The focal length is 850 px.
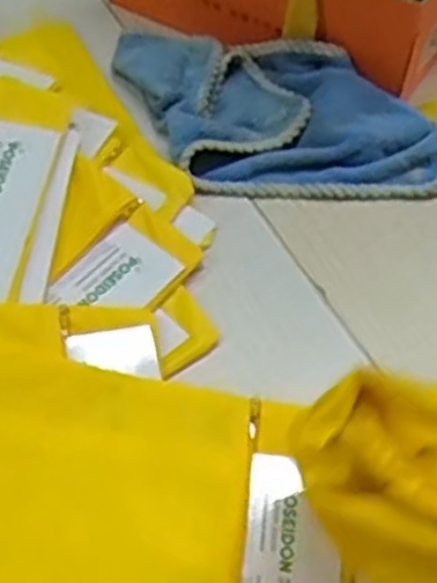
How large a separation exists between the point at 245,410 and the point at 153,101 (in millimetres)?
299

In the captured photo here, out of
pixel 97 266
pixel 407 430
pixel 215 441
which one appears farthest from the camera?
pixel 97 266

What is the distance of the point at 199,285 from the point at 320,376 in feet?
0.382

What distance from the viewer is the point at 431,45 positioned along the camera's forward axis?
77.7 cm

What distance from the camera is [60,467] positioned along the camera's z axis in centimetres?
51.3

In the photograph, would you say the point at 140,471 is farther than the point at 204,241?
No

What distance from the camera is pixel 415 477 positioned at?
38.8 cm

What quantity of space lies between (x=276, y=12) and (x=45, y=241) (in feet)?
0.946

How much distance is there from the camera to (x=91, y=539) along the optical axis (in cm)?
49.1

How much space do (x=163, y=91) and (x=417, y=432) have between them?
1.367 feet

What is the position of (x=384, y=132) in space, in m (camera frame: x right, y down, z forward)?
(0.137, -0.131, 0.711)

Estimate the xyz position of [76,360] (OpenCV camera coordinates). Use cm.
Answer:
(-9.4, 4.6, 56.5)

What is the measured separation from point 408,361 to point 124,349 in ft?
0.653

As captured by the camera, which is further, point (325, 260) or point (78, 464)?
point (325, 260)

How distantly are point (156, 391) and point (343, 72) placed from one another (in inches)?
12.63

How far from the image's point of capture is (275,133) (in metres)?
0.712

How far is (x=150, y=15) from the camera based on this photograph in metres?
0.812

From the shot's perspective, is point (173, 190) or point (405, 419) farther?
point (173, 190)

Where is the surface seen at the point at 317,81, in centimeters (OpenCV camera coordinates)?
(8.1, -17.2, 71.2)

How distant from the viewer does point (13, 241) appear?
0.610 metres

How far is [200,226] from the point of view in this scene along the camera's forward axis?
26.08 inches

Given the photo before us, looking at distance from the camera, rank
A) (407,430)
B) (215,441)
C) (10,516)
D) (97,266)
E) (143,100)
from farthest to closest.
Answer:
(143,100) → (97,266) → (215,441) → (10,516) → (407,430)

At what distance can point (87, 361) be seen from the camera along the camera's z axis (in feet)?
1.873
